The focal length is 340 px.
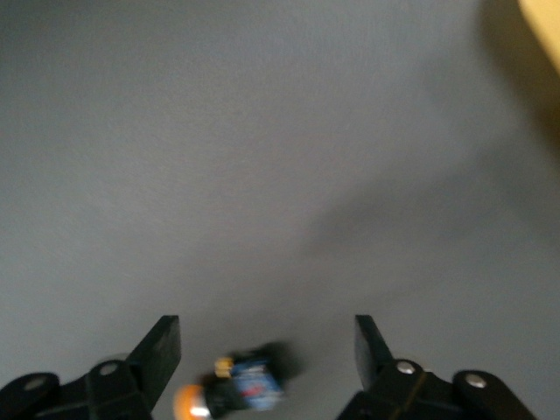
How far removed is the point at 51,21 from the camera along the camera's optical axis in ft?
0.756

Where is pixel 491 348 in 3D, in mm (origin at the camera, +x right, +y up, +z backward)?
(163, -107, -261)

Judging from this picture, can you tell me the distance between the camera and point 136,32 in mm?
229

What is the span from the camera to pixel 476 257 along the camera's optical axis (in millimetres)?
247

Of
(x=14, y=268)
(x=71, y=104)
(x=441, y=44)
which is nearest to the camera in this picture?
(x=441, y=44)

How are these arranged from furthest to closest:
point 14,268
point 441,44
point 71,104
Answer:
point 14,268 > point 71,104 > point 441,44

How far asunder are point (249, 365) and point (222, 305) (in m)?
0.051

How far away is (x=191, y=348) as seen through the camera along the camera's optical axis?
0.912ft

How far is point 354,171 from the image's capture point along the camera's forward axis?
0.239m

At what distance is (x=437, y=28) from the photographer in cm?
21.6

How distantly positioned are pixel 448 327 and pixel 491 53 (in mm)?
197

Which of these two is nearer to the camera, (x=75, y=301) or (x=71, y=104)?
(x=71, y=104)

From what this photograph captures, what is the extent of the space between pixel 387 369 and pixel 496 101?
200 mm

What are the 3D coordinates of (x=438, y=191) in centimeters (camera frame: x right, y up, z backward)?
(11.1, 1.4, -23.9)

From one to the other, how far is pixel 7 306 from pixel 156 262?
0.138m

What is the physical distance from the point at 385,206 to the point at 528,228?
103 millimetres

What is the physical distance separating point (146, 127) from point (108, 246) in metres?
0.098

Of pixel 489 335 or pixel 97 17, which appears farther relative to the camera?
pixel 489 335

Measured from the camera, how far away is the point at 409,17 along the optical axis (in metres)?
0.216

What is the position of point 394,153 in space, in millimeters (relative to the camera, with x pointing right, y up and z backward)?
(78, 40, -235)

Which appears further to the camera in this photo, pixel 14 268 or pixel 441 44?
pixel 14 268

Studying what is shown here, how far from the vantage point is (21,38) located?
0.234m

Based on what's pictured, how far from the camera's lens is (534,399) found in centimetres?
26.8
